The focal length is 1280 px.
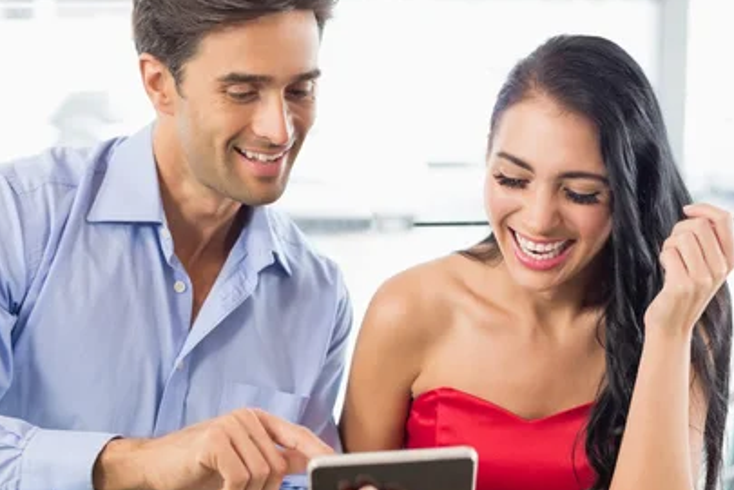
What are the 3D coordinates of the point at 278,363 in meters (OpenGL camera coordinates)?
(-0.12, -0.16, -1.72)

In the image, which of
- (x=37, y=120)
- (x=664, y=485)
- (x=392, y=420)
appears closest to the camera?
(x=664, y=485)

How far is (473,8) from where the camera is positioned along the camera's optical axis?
4.63 metres

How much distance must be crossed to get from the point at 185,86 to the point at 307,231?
10.4 ft

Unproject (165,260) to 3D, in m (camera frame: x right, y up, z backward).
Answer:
(-0.27, -0.02, -1.72)

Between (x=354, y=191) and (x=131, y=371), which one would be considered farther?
(x=354, y=191)

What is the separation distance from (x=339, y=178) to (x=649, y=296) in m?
2.99

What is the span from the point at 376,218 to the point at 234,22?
326cm

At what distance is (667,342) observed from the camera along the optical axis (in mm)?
1543

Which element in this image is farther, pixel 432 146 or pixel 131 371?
pixel 432 146

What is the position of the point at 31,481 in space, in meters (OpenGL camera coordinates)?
(-0.38, -0.27, -1.45)

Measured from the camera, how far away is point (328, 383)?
5.80 ft

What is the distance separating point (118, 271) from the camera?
5.60ft

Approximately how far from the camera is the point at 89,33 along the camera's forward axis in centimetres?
459

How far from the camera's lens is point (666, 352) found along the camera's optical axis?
1.55 meters

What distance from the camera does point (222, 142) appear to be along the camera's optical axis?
1.63 m

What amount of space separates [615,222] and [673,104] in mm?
3287

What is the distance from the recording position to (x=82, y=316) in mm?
1674

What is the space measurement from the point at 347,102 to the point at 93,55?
36.1 inches

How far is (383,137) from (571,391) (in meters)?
2.92

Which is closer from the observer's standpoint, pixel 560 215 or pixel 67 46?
pixel 560 215

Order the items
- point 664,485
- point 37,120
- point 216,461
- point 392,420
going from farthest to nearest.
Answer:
point 37,120 > point 392,420 > point 664,485 > point 216,461

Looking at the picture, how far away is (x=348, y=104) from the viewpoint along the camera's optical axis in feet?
15.3
